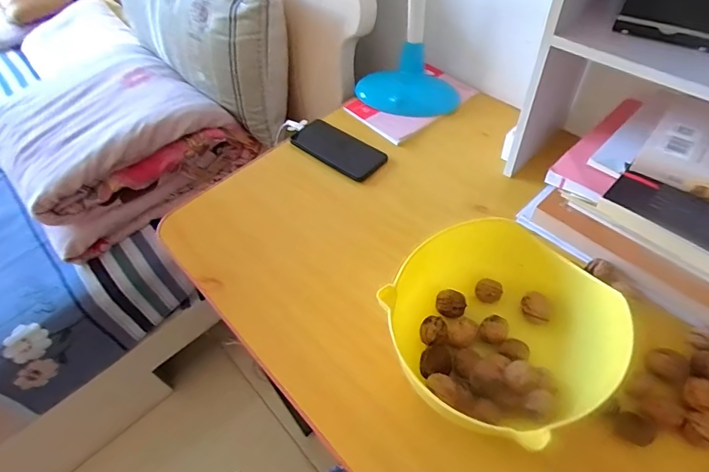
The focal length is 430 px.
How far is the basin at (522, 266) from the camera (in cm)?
46.2
